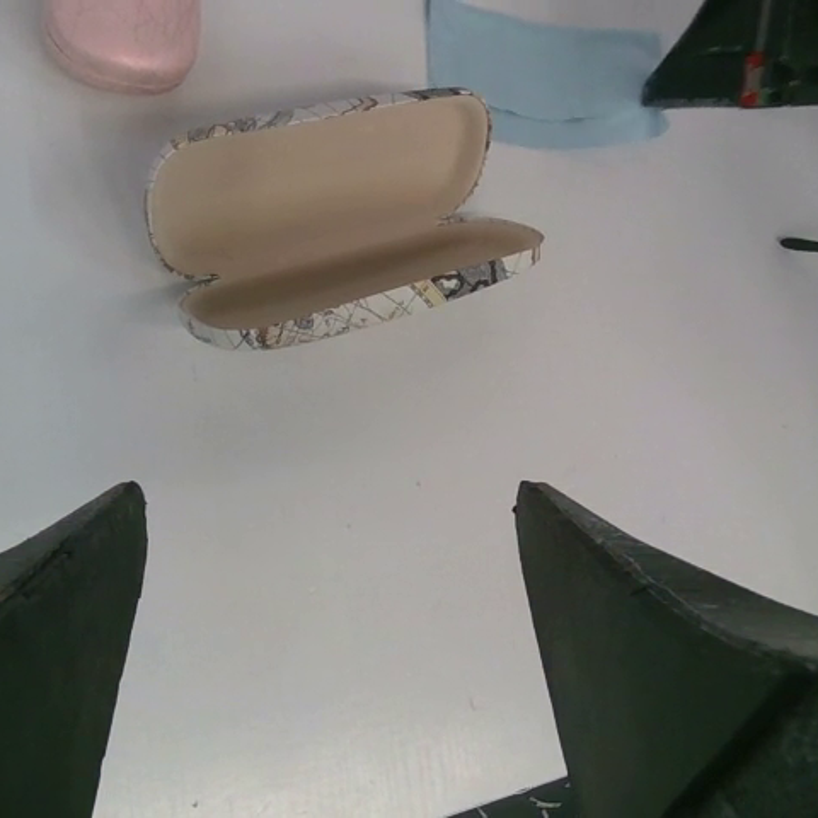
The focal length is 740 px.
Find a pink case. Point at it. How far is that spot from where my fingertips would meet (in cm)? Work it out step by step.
Where the fingertips would meet: pixel (331, 500), depth ≈ 14.9 cm
Pink case: pixel (121, 41), depth ≈ 28.3 cm
Ahead = object depth − fingertip depth = 28.3 − 14.9 = 13.4 cm
Right of the fingertips ≈ -8.3 cm
Down from the fingertips ≈ -16.2 cm
Total distance = √(ahead² + right² + down²) = √(13.4² + (-8.3)² + (-16.2)²) = 22.6 cm
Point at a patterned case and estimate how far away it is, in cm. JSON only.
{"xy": [418, 297], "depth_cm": 28.0}
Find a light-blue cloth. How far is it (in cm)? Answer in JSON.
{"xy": [559, 75], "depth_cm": 40.5}
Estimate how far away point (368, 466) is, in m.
0.314
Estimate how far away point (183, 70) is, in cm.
30.1
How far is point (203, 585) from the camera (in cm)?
27.9
